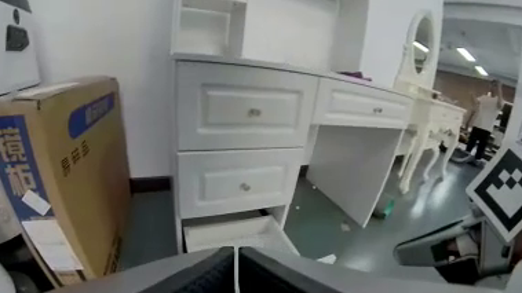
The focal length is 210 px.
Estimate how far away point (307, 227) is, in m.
1.027
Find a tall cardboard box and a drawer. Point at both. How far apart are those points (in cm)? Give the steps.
Tall cardboard box: pixel (55, 139), depth ≈ 36.0 cm
Drawer: pixel (226, 105), depth ≈ 49.5 cm
Offset across the image ≈ 36.8 cm
Depth offset = 49.5 - 36.0 = 13.5 cm
Total distance = √(offset across the image² + depth offset²) = √(36.8² + 13.5²) = 39.2 cm
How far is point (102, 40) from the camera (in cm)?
78.7
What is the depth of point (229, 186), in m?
0.586
